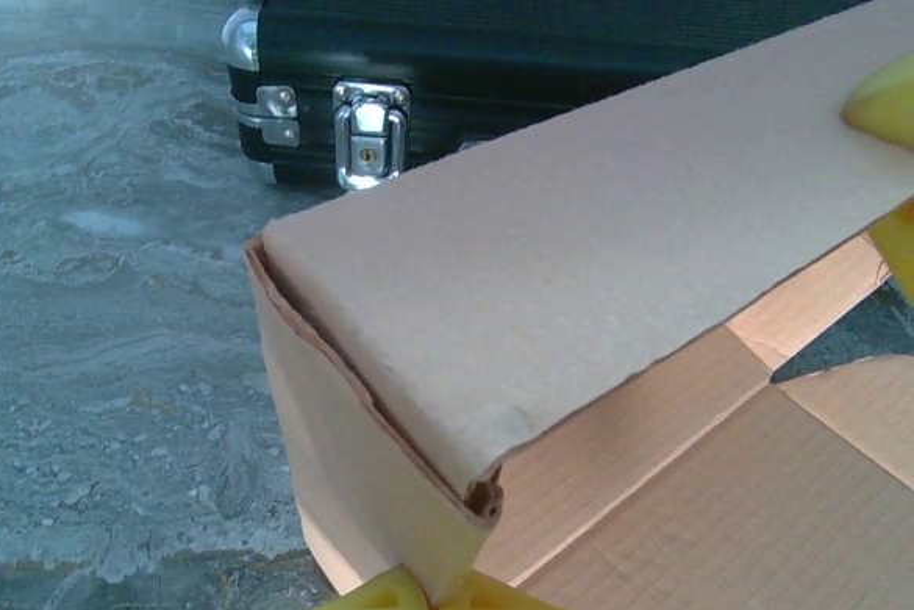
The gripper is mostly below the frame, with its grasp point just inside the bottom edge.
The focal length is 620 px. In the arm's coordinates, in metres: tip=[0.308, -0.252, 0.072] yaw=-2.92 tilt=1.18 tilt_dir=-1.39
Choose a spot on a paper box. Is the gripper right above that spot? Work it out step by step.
Paper box: at (571, 268)
Going straight down, the gripper lands at: (430, 607)
Offset right in the image ~ 0.011 m
Offset up in the image ~ 0.017 m
Image right, in the arm's axes = (cos(yaw), sin(yaw)) = (cos(-2.92), sin(-2.92)) = (-0.976, -0.220)
Image up, in the arm's axes = (-sin(yaw), cos(yaw)) = (0.220, -0.976)
Move = offset right * image right + offset up * image up = 0.011 * (-0.976, -0.220) + 0.017 * (0.220, -0.976) = (-0.007, -0.019) m
New position = tip + move = (0.308, -0.252) + (-0.007, -0.019) = (0.301, -0.271) m
Length of the move = sqrt((-0.007)**2 + (-0.019)**2) = 0.02025 m
Lined up (within 0.02 m)? 0.02025 >= 0.02, so no
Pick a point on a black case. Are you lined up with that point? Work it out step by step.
Black case: at (430, 47)
Going straight down, the gripper lands at: (430, 607)
Offset right in the image ~ -0.001 m
Offset up in the image ~ 0.181 m
Image right, in the arm's axes = (cos(yaw), sin(yaw)) = (cos(-2.92), sin(-2.92)) = (-0.976, -0.220)
Image up, in the arm's axes = (-sin(yaw), cos(yaw)) = (0.220, -0.976)
Move = offset right * image right + offset up * image up = -0.001 * (-0.976, -0.220) + 0.181 * (0.220, -0.976) = (0.041, -0.176) m
New position = tip + move = (0.308, -0.252) + (0.041, -0.176) = (0.349, -0.428) m
Length of the move = sqrt(0.041**2 + (-0.176)**2) = 0.181 m
Lined up (within 0.02 m)? 0.181 >= 0.02, so no
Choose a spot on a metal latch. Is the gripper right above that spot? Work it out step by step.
Metal latch: at (366, 133)
Going straight down, the gripper lands at: (430, 607)
Offset right in the image ~ -0.021 m
Offset up in the image ~ 0.171 m
Image right, in the arm's axes = (cos(yaw), sin(yaw)) = (cos(-2.92), sin(-2.92)) = (-0.976, -0.220)
Image up, in the arm's axes = (-sin(yaw), cos(yaw)) = (0.220, -0.976)
Move = offset right * image right + offset up * image up = -0.021 * (-0.976, -0.220) + 0.171 * (0.220, -0.976) = (0.058, -0.162) m
New position = tip + move = (0.308, -0.252) + (0.058, -0.162) = (0.366, -0.414) m
Length of the move = sqrt(0.058**2 + (-0.162)**2) = 0.172 m
Lined up (within 0.02 m)? 0.172 >= 0.02, so no
